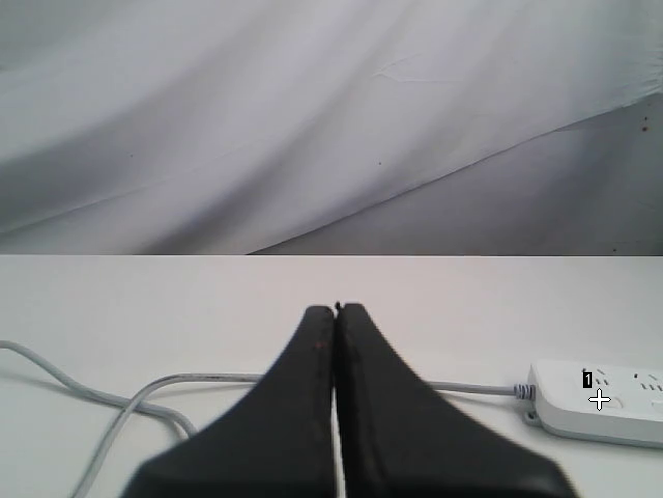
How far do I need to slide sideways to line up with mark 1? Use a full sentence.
The arm's lateral step to align the jaws with mark 1 is 209 mm to the right.
